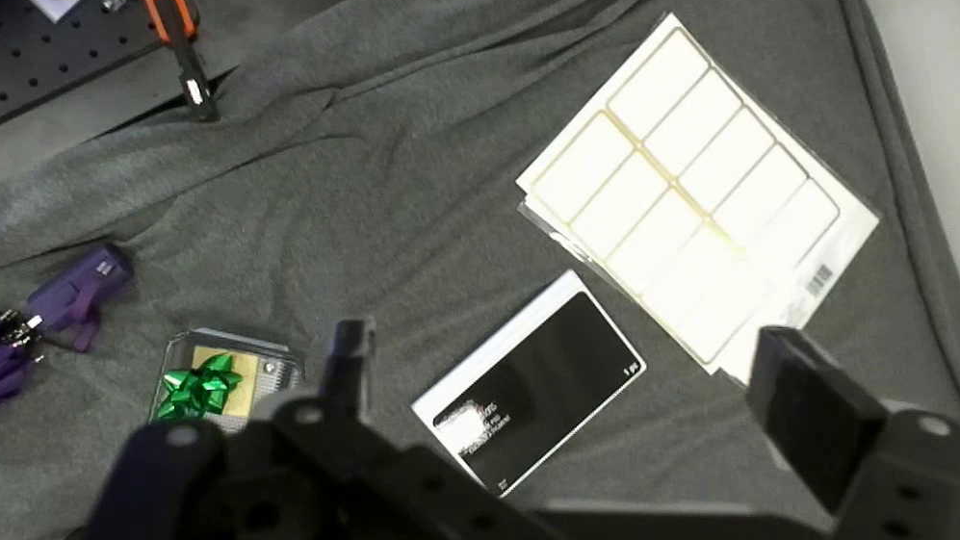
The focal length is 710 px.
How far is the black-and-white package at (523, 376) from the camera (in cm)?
70.5
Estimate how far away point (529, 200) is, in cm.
65.8
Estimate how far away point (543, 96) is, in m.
0.652
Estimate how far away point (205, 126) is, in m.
0.583
